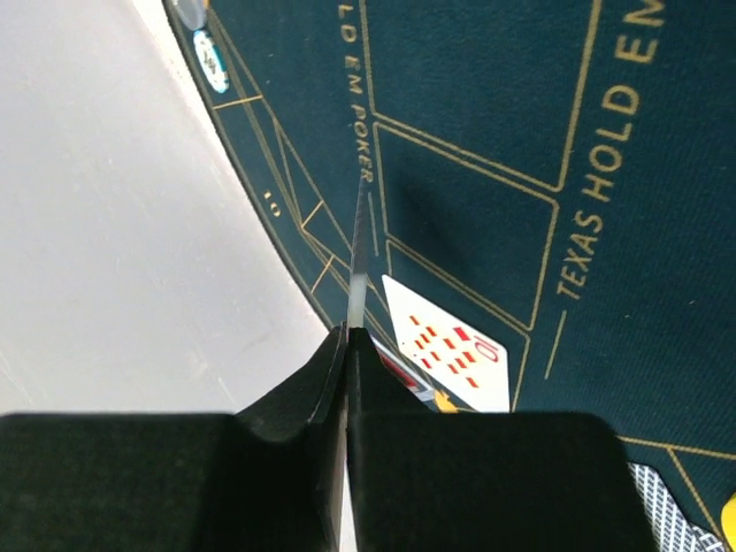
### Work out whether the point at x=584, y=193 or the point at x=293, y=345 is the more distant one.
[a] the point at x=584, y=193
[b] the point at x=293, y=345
b

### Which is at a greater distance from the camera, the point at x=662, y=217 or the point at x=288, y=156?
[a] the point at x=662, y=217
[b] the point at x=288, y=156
b

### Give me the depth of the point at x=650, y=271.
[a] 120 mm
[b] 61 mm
a

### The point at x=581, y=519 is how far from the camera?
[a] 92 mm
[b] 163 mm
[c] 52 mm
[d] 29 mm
d

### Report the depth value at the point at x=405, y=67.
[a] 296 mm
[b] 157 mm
b

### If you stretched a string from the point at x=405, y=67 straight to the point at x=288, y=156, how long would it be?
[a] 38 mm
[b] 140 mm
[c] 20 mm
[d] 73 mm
b

